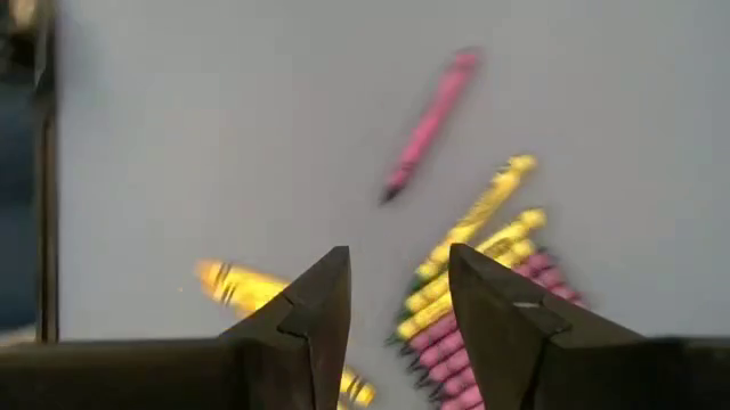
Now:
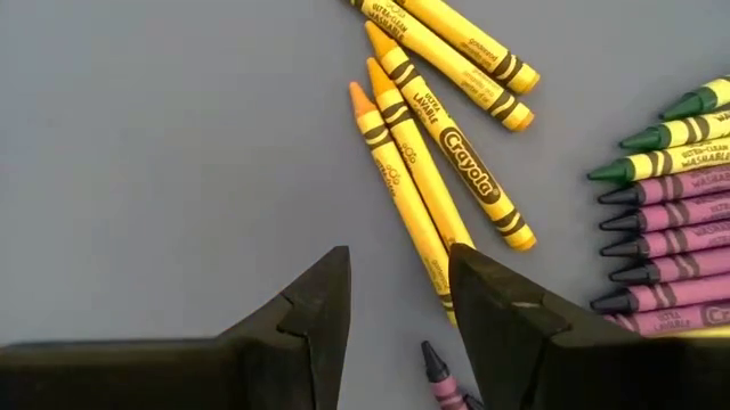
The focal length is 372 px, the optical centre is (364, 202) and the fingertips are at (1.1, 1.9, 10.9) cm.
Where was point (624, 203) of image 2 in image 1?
[412, 353]
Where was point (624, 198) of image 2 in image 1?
[410, 349]
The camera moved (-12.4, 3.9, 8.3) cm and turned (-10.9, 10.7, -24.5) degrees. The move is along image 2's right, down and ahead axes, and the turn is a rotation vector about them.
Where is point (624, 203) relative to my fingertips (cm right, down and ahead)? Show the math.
Match in image 1: (412, 353)
Lens distortion: small
Corrected for the turn = (412, 353) rotated by (10.9, -10.7, 24.5) degrees = (294, 270)
Shift in x = 294 − 624 = -330 px
Pixels from centre = 294 − 364 = -70 px
Depth = (focal length × move right − pixels from centre × move ahead) / shift = (372 × (-12.4) − (-70) × 8.3) / (-330) = (-4612.8 − (-581)) / (-330) = -4031.8 / (-330) = 12.2 cm
Right of the camera = (x − centre x) × depth / focal length = (624 − 364) × 12.2 / 372 = 8.5 cm
Down from the camera = (y − centre y) × depth / focal length = (203 − 202) × 12.2 / 372 = 0.0 cm
From the fingertips = (right, down, depth) − fingertips = (8.5, 0.0, 12.2) − (1.1, 1.9, 10.9) = (7.4, -1.9, 1.3) cm
Would the fingertips close on that exact spot? no
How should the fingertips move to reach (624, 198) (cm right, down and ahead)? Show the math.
Match in image 1: (410, 349)
Lens distortion: small
Corrected for the turn = (410, 349) rotated by (10.9, -10.7, 24.5) degrees = (294, 266)
Shift in x = 294 − 624 = -330 px
Pixels from centre = 294 − 364 = -70 px
Depth = (focal length × move right − pixels from centre × move ahead) / shift = (372 × (-12.4) − (-70) × 8.3) / (-330) = (-4612.8 − (-581)) / (-330) = -4031.8 / (-330) = 12.2 cm
Right of the camera = (x − centre x) × depth / focal length = (624 − 364) × 12.2 / 372 = 8.5 cm
Down from the camera = (y − centre y) × depth / focal length = (198 − 202) × 12.2 / 372 = -0.1 cm
From the fingertips = (right, down, depth) − fingertips = (8.5, -0.1, 12.2) − (1.1, 1.9, 10.9) = (7.4, -2.0, 1.3) cm
Would the fingertips close on that exact spot? no
